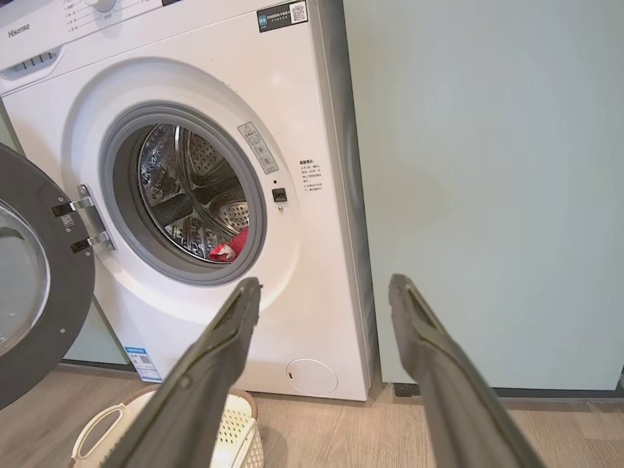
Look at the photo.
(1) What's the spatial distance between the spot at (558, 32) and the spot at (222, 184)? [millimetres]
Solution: approx 775 mm
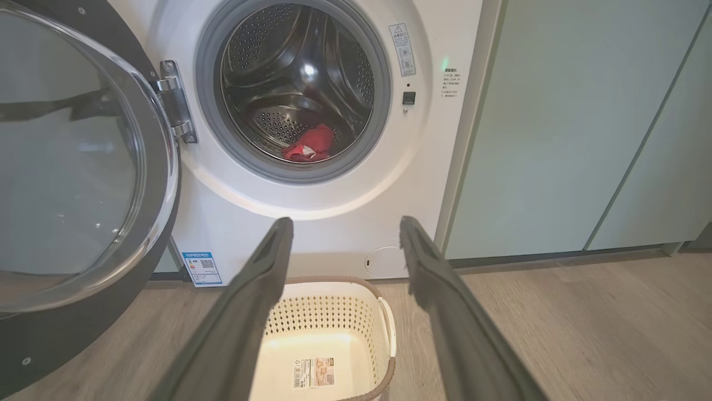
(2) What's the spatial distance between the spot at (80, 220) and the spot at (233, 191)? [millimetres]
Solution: approx 265 mm
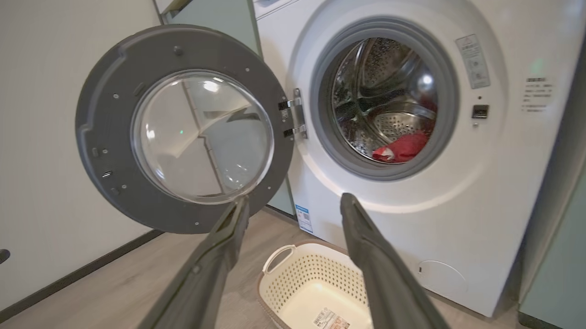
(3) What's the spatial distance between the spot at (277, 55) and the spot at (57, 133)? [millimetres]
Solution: approx 896 mm
